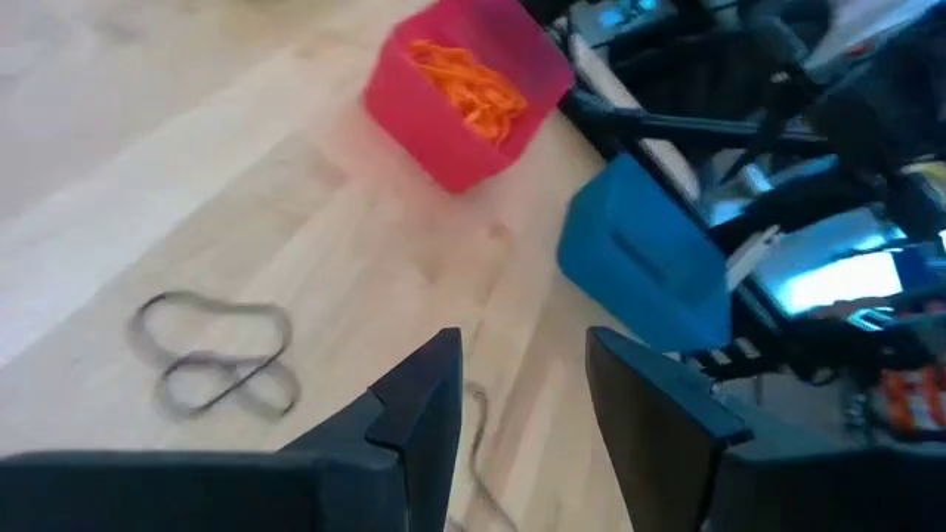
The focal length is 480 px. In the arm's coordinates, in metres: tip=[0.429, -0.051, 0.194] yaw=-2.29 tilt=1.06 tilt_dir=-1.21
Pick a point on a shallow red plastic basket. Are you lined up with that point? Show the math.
Shallow red plastic basket: pixel (488, 27)
Where the gripper would land, going straight down: (249, 458)
Offset right in the picture ≈ 0.109 m
Offset up in the picture ≈ 0.390 m
Picture right, in the arm's axes = (cos(yaw), sin(yaw)) = (cos(-2.29), sin(-2.29)) = (-0.659, -0.752)
Picture up, in the arm's axes = (-sin(yaw), cos(yaw)) = (0.752, -0.659)
Move = offset right * picture right + offset up * picture up = 0.109 * (-0.659, -0.752) + 0.390 * (0.752, -0.659) = (0.221, -0.339) m
New position = tip + move = (0.429, -0.051) + (0.221, -0.339) = (0.650, -0.390) m
Distance to move = sqrt(0.221^2 + (-0.339)^2) = 0.405 m
Lined up (within 0.02 m)? 0.405 >= 0.02, so no
